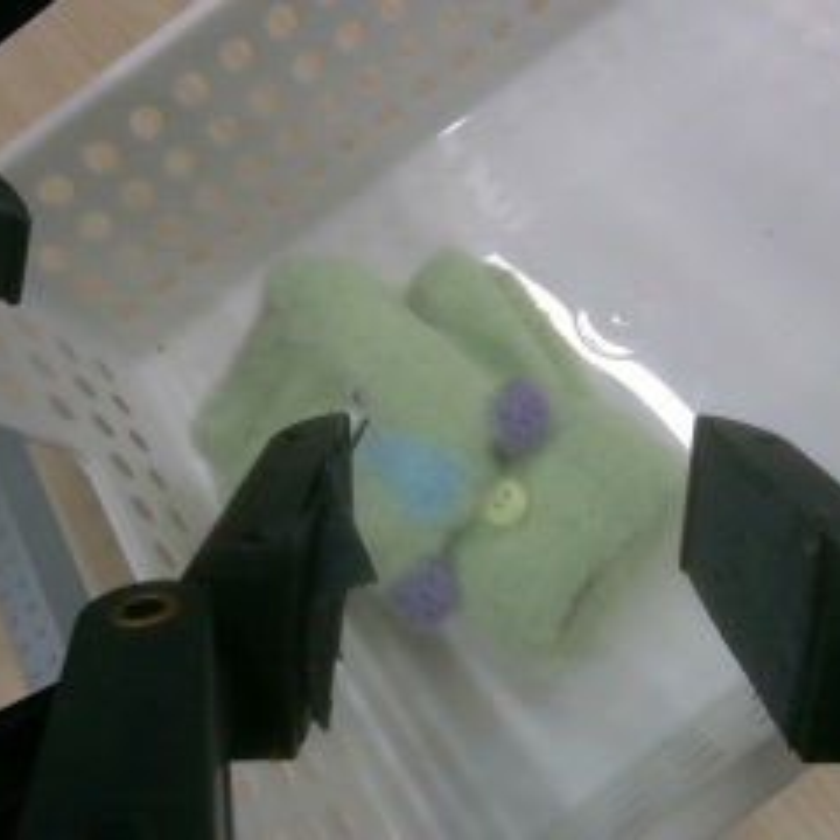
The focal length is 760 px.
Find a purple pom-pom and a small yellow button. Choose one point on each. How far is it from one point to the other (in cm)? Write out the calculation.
Purple pom-pom: at (519, 404), depth ~ 17.2 cm
Small yellow button: at (505, 502), depth ~ 17.6 cm
Gap across the image ~ 2.3 cm
Depth gap = 17.6 - 17.2 = 0.4 cm
Distance = sqrt(gap across the image**2 + depth gap**2) = sqrt(2.3**2 + 0.4**2) = 2.3 cm
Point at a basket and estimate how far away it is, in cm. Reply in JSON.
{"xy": [834, 201], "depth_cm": 22.1}
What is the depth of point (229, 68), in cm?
20.6
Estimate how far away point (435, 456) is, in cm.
17.0
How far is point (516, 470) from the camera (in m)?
0.178
